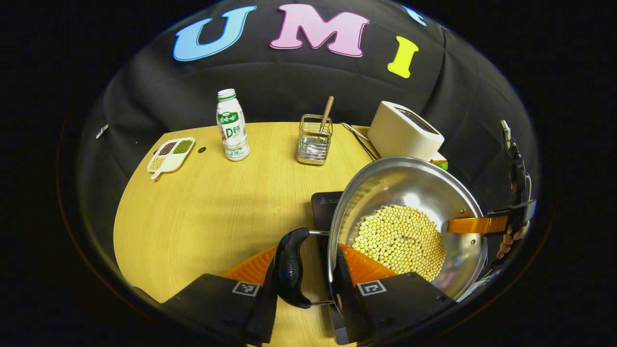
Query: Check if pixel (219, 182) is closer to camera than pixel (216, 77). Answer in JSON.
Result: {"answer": true}
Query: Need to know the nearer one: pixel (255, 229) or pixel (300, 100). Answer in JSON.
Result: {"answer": "pixel (255, 229)"}
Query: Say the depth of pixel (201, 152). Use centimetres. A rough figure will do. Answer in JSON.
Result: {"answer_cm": 39}
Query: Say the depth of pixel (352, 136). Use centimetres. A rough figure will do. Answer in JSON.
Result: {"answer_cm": 50}
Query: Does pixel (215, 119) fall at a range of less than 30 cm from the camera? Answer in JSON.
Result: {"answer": false}
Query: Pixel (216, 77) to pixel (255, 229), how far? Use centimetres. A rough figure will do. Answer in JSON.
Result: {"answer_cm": 61}
